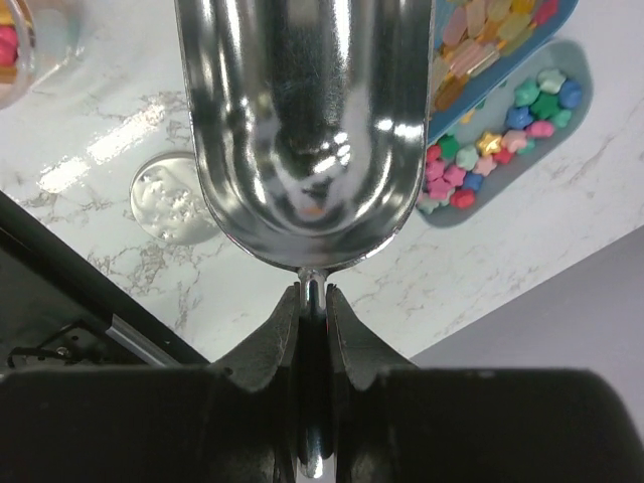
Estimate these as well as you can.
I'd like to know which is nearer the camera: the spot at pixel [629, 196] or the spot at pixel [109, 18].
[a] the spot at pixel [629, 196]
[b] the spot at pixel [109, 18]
b
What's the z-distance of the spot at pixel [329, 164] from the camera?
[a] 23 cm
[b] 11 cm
b
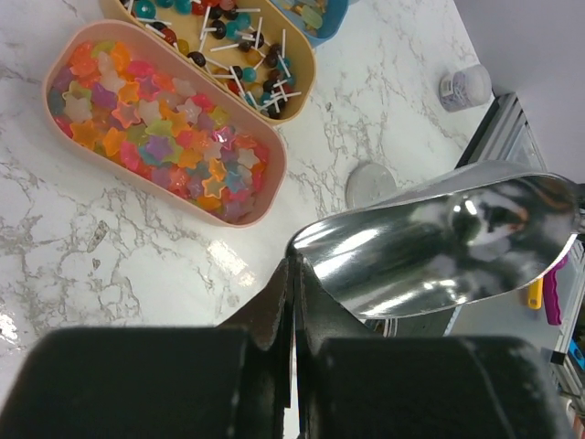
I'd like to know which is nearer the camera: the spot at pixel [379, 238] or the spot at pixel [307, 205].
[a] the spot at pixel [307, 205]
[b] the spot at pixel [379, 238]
b
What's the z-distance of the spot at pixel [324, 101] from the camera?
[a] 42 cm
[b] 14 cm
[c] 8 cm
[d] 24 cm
a
